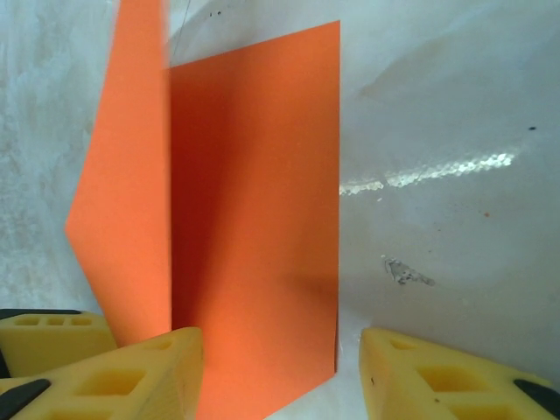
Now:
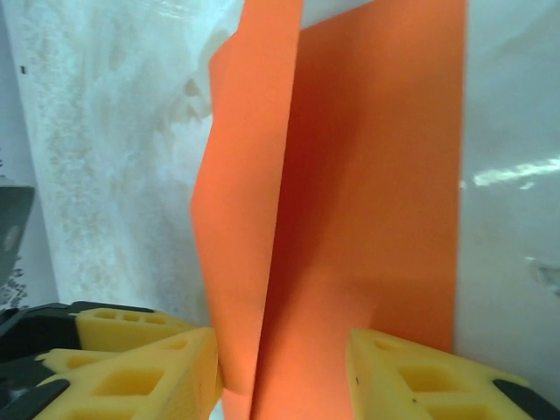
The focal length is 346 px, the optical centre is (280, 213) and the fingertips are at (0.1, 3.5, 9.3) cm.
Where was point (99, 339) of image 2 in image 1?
[23, 348]
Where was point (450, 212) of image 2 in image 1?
[329, 219]
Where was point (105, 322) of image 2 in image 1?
[27, 329]
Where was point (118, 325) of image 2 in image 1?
[42, 331]
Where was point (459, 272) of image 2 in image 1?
[337, 268]
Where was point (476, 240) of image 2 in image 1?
[348, 241]
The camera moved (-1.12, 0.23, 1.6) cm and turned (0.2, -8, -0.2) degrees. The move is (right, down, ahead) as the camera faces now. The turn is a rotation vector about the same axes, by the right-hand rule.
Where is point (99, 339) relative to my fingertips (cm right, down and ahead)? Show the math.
Match in image 1: (23, 348)
Lens distortion: small
Corrected for the turn = (23, 348) rotated by (-0.2, 8, 0.2) degrees = (91, 337)
Disparity in x = 91 - 99 = -8 px, too small to triangulate
Depth by eye ≈ 14.9 cm
Right of the camera = (x - centre x) * depth / focal length = (99 - 280) * 14.9 / 346 = -7.8 cm
Down from the camera = (y - centre y) * depth / focal length = (339 - 213) * 14.9 / 346 = 5.4 cm
Offset = (right, down, depth) - fingertips = (-7.8, 5.4, 14.9) - (0.1, 3.5, 9.3) = (-7.9, 1.9, 5.6) cm
Between the fingers? no
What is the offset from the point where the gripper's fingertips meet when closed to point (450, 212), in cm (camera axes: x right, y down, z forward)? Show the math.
Match in image 1: (329, 219)
Lens distortion: small
Corrected for the turn = (329, 219) rotated by (-0.2, 8, 0.2) degrees = (380, 221)
Disparity in x = 380 - 450 = -70 px
Pixels from centre = 380 - 280 = 100 px
Depth = (focal length * move right - pixels from centre * move ahead) / disparity = (346 * (-1.12) - 100 * 1.6) / (-70) = (-387.52 - 160) / (-70) = -547.52 / (-70) = 7.8 cm
Right of the camera = (x - centre x) * depth / focal length = (450 - 280) * 7.8 / 346 = 3.8 cm
Down from the camera = (y - centre y) * depth / focal length = (212 - 213) * 7.8 / 346 = 0.0 cm
Offset = (right, down, depth) - fingertips = (3.8, 0.0, 7.8) - (0.1, 3.5, 9.3) = (3.7, -3.5, -1.5) cm
Between the fingers? no
